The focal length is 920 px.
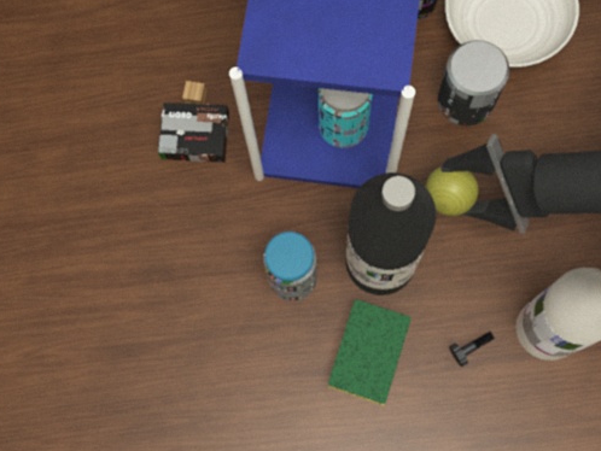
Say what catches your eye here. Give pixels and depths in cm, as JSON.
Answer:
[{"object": "box", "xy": [193, 132], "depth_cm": 120.5}, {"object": "cube", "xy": [194, 93], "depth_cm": 122.3}, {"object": "bottle", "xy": [387, 232], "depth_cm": 92.5}]

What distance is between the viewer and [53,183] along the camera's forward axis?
1.223m

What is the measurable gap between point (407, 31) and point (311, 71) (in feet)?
0.329

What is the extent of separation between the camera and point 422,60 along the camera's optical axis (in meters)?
1.252

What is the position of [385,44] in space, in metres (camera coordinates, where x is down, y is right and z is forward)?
(-0.176, 0.082, 0.898)

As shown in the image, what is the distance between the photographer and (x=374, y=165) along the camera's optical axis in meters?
1.201

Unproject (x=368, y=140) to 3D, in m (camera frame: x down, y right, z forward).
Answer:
(-0.111, 0.089, 1.210)

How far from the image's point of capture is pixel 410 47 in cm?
89.6

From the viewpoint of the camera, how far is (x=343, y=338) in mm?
1136

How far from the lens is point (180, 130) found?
1206mm

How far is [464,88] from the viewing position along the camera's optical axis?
1.124 metres

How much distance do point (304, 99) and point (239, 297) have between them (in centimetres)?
27.7

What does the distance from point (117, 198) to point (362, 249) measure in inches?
15.48

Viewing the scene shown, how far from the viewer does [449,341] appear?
1.157 metres
